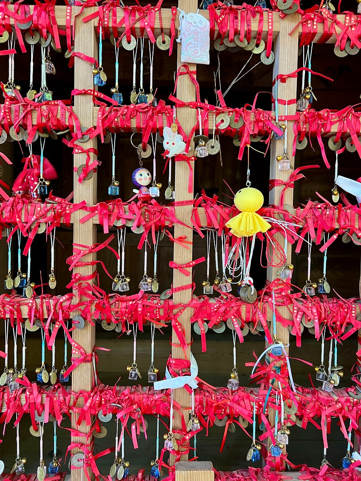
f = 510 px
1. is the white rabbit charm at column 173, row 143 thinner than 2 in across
Yes
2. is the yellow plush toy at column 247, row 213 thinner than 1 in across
No
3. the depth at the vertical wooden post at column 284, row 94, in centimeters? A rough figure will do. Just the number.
77
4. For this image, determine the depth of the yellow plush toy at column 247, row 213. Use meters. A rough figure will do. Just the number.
0.75
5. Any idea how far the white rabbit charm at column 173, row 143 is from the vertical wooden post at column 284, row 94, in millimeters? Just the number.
187
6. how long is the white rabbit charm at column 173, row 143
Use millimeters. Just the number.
44
